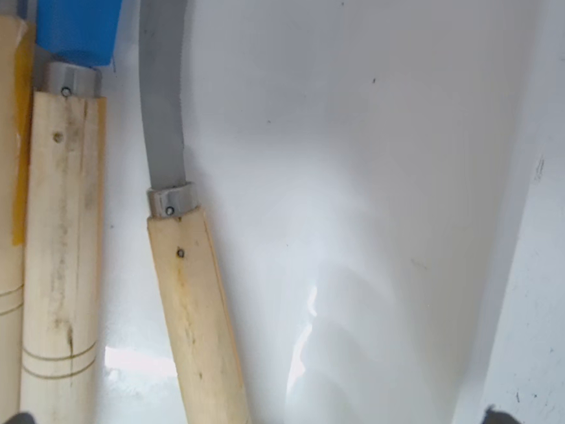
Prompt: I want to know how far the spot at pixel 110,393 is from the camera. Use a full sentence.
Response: The range from the camera to the spot at pixel 110,393 is 170 millimeters.

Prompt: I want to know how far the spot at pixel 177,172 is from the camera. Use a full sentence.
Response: The range from the camera to the spot at pixel 177,172 is 151 millimeters.

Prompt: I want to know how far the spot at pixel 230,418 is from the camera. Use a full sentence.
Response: The range from the camera to the spot at pixel 230,418 is 163 millimeters.

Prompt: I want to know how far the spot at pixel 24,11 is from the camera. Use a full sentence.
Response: The range from the camera to the spot at pixel 24,11 is 122 millimeters.

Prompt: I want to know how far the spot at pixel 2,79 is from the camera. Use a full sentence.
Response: The range from the camera to the spot at pixel 2,79 is 118 millimeters.

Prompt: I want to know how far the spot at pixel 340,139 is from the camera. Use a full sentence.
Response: The range from the camera to the spot at pixel 340,139 is 169 millimeters.

